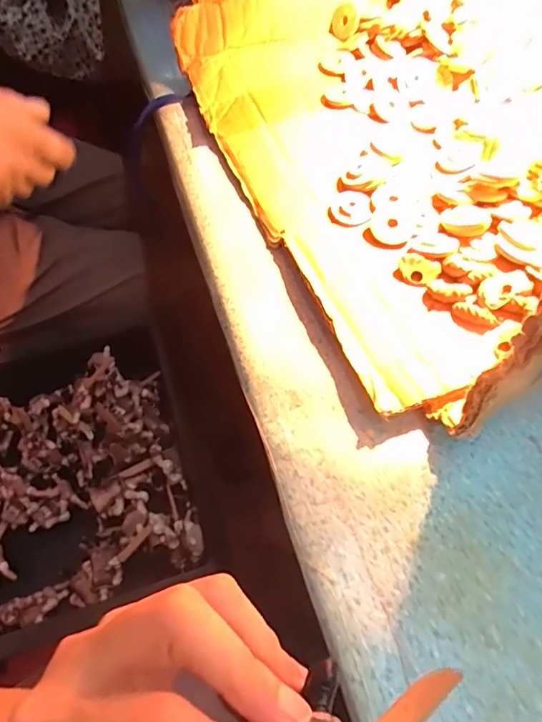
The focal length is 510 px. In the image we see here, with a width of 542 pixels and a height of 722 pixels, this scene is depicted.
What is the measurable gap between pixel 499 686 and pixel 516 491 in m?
0.082

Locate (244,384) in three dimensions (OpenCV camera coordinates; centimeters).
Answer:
(-1.4, 1.3, 28.2)

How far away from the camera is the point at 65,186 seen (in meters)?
0.712

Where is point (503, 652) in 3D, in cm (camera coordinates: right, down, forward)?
(9.4, 11.8, 20.6)

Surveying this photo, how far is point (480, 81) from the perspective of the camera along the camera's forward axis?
14.83 inches

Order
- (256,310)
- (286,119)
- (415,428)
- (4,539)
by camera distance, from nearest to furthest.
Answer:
(415,428) → (256,310) → (286,119) → (4,539)

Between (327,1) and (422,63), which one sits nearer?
(422,63)

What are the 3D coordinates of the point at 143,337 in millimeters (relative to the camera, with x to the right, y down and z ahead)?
(-149, -27, 596)

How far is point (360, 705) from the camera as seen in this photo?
0.200 m

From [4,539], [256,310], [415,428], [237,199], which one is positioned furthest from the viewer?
[4,539]

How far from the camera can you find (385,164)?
34.6 centimetres

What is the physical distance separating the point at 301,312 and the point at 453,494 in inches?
5.22

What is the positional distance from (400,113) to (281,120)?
3.61 inches

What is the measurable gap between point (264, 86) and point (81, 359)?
0.356 meters

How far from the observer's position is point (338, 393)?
0.896 feet

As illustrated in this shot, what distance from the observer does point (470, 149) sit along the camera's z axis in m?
0.338

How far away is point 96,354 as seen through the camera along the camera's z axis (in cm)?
59.5

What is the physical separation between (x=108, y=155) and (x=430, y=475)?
676 millimetres

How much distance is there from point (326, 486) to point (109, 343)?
416 mm

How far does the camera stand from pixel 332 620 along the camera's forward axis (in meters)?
0.215

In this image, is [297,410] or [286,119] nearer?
[297,410]

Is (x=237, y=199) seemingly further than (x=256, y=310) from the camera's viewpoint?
Yes

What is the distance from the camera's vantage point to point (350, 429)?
0.857 ft
